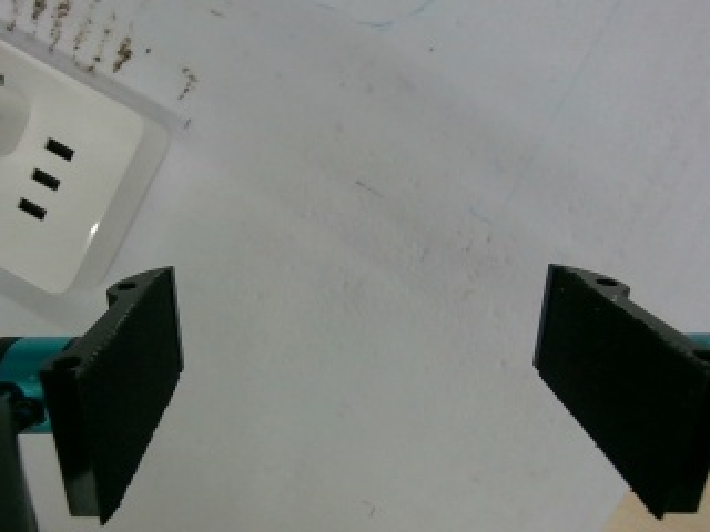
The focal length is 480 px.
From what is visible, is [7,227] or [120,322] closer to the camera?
[120,322]

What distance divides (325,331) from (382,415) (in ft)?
0.162

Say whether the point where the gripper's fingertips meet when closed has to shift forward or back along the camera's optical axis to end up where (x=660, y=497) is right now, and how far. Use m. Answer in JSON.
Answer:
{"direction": "back", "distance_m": 0.037}

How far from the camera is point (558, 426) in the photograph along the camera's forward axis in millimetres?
237

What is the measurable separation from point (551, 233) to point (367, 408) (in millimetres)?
118

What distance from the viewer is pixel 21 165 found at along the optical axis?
18.7 centimetres

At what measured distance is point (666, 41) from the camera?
0.742ft

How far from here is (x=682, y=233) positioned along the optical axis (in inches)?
9.18

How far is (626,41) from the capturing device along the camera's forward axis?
225 millimetres

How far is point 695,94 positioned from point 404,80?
129 mm

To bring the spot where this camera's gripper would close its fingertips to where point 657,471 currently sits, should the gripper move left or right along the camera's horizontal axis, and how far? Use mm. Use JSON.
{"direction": "right", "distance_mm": 47}

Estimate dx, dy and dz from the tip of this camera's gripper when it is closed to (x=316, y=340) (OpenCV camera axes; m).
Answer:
(-0.016, 0.029, 0.116)

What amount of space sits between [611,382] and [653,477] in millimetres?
15

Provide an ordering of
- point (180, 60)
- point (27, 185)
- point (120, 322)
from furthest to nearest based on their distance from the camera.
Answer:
point (180, 60) > point (27, 185) > point (120, 322)

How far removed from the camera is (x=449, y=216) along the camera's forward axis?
0.227 metres

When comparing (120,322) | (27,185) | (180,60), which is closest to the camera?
(120,322)

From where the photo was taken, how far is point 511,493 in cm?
23.9

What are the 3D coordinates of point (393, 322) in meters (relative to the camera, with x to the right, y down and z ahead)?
(0.018, 0.027, 0.230)

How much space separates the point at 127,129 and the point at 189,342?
0.101 meters

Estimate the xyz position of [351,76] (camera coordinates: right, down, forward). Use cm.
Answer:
(-0.2, -8.7, 22.0)

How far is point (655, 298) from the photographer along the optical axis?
0.235 meters

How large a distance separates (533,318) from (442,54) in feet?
0.420

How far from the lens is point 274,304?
0.743ft

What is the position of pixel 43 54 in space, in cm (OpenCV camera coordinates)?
(-14.6, -10.0, 21.1)

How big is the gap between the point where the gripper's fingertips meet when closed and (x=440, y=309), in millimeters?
126

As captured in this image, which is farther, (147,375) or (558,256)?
(558,256)

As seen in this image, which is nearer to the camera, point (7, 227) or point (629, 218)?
point (7, 227)
